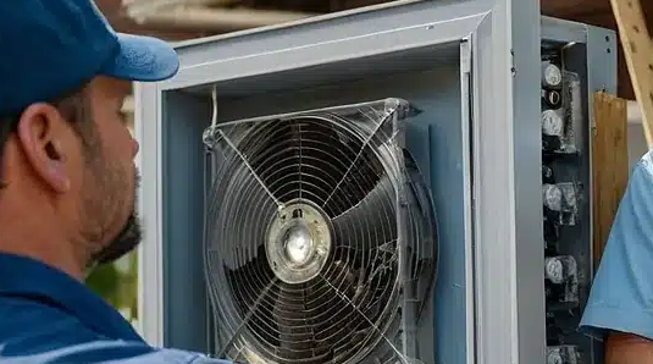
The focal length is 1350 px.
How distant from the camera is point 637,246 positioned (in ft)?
6.49

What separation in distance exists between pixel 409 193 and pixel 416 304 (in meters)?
0.18

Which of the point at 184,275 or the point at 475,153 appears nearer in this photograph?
the point at 475,153

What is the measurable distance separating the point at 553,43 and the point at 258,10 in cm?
494

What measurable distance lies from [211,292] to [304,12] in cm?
436

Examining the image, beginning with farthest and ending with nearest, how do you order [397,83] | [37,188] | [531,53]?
[397,83], [531,53], [37,188]

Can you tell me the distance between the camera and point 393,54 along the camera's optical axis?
2.14 m

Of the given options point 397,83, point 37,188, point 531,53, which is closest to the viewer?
point 37,188

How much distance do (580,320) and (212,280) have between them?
0.78 meters

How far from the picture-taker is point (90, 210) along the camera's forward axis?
1.24 m

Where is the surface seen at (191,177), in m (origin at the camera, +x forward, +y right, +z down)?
(2.64, -0.26, -0.01)

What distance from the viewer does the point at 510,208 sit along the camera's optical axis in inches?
76.5

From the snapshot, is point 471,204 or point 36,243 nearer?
point 36,243

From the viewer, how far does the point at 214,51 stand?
2.49 metres

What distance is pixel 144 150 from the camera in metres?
2.61

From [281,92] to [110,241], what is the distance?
1.26m

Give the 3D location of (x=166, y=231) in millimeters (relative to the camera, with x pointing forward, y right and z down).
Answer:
(2606, -299, 93)

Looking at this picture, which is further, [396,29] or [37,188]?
[396,29]

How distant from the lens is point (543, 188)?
2009 millimetres

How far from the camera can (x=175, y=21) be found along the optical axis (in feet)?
23.0

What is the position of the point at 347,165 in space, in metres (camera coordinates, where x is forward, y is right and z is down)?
(2.27, 0.04, -0.03)

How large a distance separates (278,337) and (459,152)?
0.49 m

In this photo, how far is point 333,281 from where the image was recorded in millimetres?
2274
